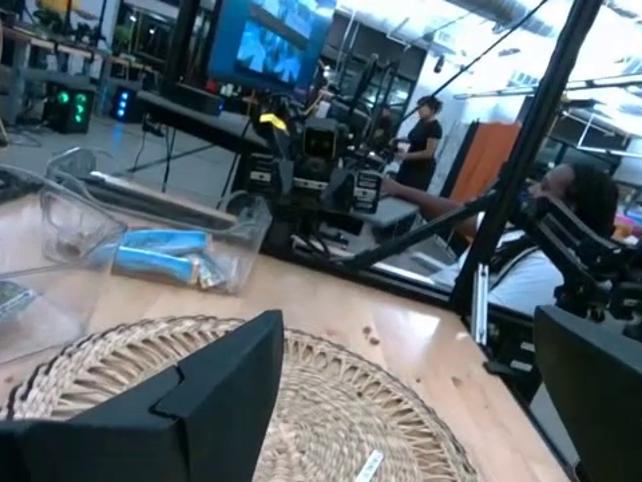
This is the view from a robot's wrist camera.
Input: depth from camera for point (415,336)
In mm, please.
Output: The camera is 642 mm from point (415,336).
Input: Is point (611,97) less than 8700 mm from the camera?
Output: yes
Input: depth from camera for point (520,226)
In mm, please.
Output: Close to 825 mm.
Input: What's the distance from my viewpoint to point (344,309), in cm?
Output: About 65.4 cm from the camera.
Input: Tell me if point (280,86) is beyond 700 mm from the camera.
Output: yes
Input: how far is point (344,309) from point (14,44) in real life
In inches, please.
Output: That's roughly 197.1 in.
